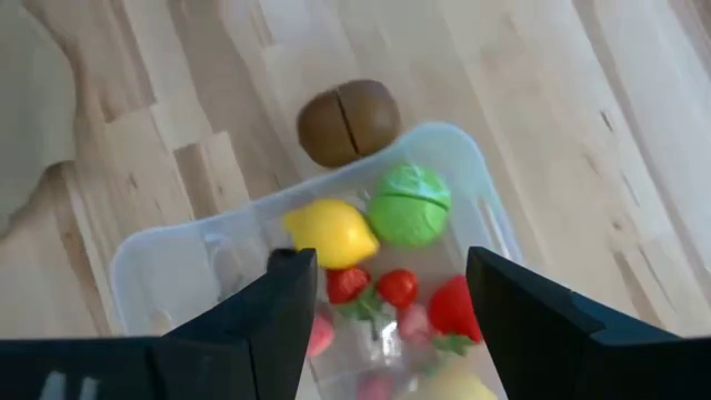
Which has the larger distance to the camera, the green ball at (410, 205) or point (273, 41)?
Point (273, 41)
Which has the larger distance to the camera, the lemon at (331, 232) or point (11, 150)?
Point (11, 150)
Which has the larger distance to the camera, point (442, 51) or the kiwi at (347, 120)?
Point (442, 51)
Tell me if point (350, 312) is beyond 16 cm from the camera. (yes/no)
Yes
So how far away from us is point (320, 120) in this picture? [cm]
Roughly 21.9 cm
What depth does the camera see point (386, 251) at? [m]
Roughly 0.249 m
